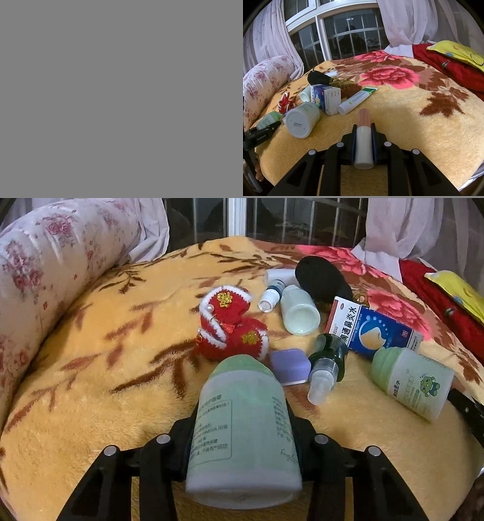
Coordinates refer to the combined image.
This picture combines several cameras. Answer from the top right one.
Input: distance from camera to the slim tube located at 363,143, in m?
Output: 0.083 m
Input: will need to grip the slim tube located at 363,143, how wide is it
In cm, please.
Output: 1.6 cm
